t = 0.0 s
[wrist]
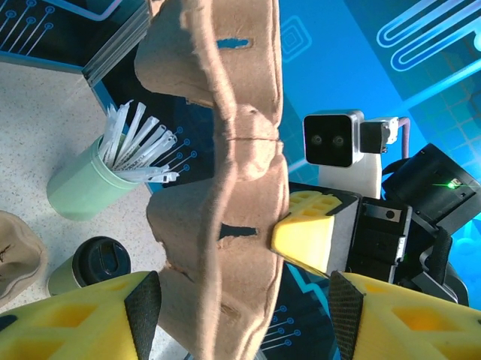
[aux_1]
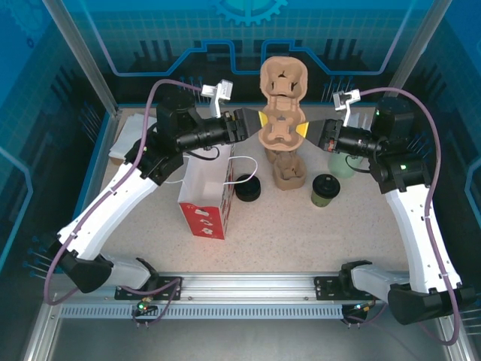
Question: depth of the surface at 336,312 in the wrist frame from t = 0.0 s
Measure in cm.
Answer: 8.7 cm

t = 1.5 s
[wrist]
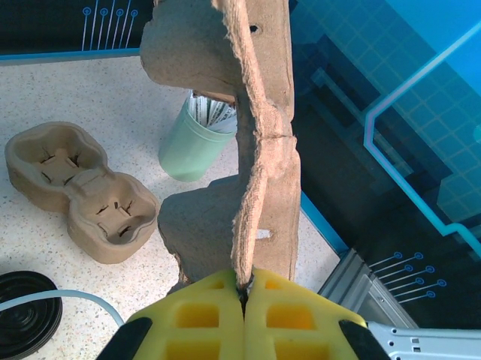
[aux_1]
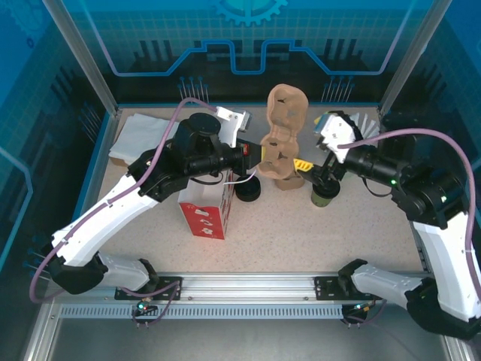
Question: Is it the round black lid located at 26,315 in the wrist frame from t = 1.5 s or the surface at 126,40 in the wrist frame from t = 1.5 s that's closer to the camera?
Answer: the round black lid located at 26,315 in the wrist frame from t = 1.5 s

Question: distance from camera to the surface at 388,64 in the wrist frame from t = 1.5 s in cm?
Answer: 55.2 cm

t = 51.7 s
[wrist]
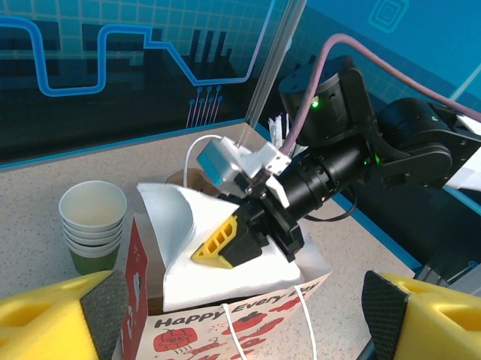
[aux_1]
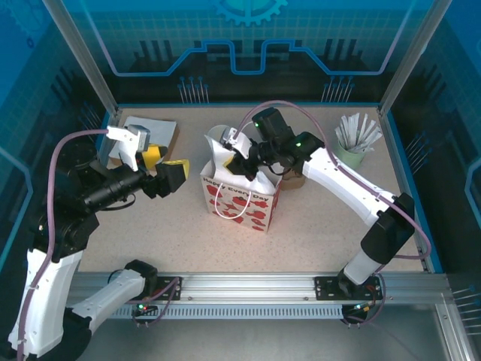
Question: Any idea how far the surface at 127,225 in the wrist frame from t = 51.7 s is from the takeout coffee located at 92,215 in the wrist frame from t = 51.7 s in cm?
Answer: 17.4 cm

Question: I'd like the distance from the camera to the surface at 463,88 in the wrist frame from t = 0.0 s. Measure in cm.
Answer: 53.7 cm

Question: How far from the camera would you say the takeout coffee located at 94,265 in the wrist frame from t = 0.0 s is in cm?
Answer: 40.4 cm

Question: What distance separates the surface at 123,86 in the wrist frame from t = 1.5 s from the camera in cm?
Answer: 64.9 cm

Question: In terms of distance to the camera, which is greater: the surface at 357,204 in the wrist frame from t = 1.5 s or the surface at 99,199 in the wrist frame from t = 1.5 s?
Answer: the surface at 357,204 in the wrist frame from t = 1.5 s

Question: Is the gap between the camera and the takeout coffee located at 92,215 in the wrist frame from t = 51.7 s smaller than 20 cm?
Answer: no

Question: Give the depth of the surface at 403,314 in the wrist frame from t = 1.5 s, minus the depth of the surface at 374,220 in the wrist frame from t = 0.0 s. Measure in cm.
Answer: 49.4 cm

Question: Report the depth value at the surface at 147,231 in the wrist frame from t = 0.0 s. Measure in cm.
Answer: 67.8 cm

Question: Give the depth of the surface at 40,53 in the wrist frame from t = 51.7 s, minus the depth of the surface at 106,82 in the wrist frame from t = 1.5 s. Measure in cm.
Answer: -8.8 cm

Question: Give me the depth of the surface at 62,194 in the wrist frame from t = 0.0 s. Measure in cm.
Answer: 50.5 cm

